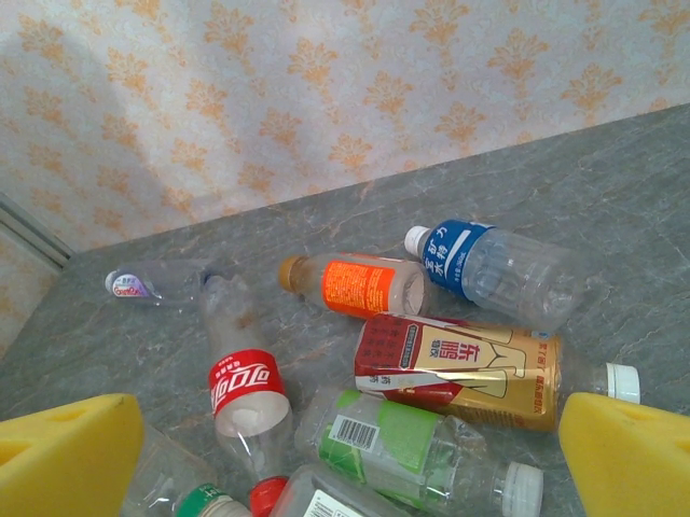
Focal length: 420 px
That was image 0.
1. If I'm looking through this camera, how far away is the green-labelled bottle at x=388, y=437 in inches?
around 10.7 inches
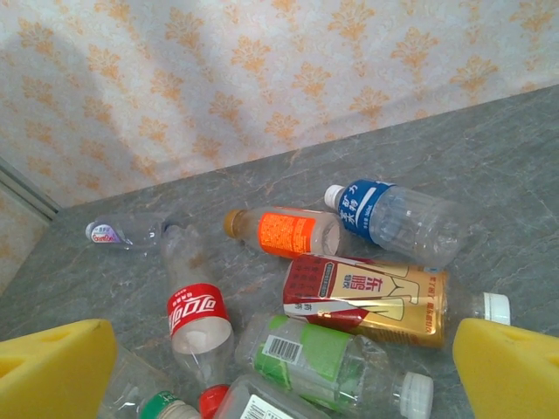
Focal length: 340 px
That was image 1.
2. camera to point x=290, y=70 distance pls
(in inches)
around 19.2 inches
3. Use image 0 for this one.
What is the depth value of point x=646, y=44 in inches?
around 16.7 inches
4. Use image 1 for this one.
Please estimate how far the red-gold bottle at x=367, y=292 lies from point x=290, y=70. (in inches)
around 13.4 inches
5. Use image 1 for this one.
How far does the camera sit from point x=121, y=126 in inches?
around 23.1 inches
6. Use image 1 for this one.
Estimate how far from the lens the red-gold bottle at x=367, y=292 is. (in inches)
around 11.2 inches
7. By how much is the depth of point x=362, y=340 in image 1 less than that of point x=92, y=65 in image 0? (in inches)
8.6 inches
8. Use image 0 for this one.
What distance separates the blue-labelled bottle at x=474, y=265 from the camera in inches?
around 13.2 inches
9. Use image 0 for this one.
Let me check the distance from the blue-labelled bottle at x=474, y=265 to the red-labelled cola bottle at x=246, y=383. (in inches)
around 8.2 inches
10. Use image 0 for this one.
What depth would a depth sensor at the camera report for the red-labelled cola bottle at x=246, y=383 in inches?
around 13.4 inches
